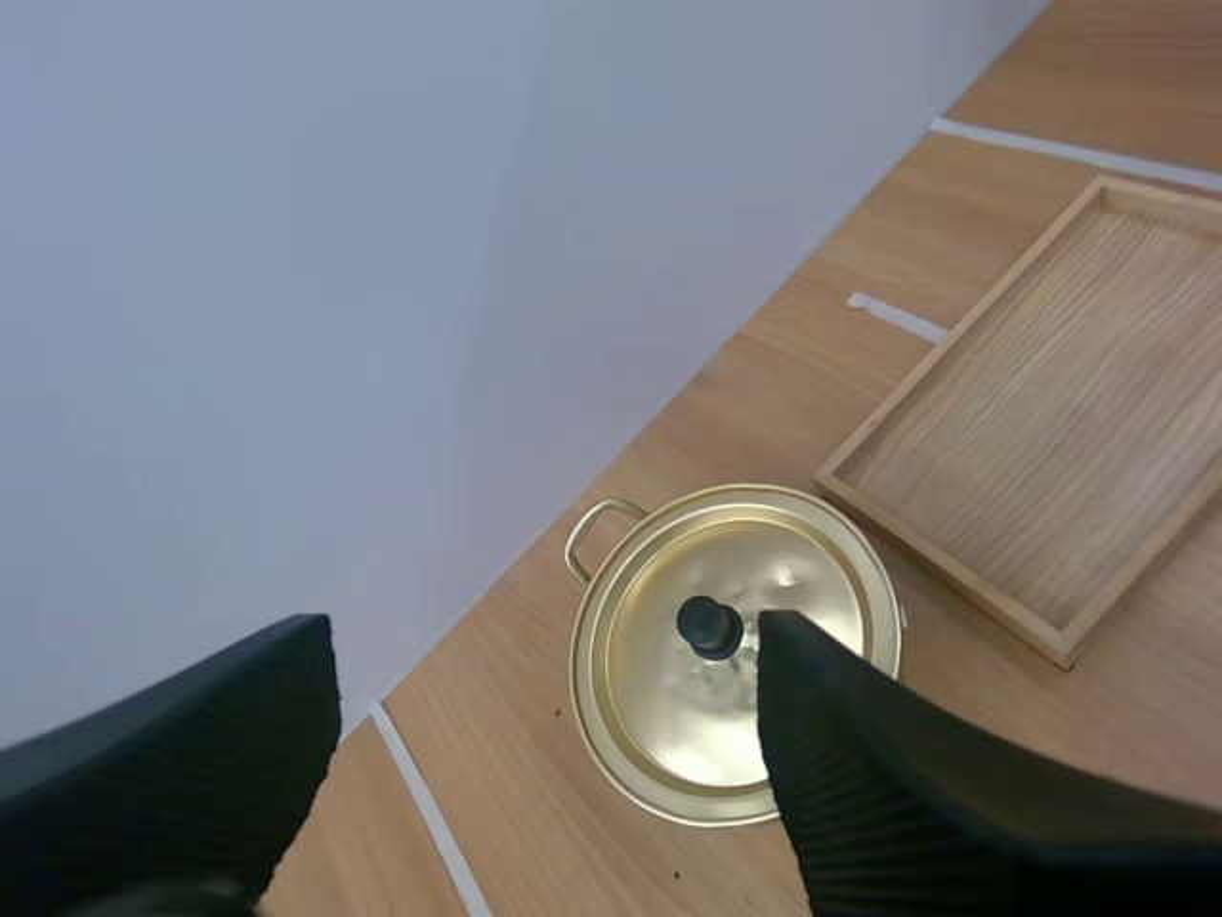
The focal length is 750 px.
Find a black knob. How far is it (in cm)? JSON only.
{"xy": [711, 625], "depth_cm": 34.1}
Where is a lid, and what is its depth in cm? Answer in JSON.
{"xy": [669, 621], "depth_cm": 38.0}
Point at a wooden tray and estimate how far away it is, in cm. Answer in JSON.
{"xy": [1045, 449], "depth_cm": 40.0}
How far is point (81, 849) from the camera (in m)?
0.066
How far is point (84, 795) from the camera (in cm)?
6.6
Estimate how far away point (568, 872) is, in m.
0.414
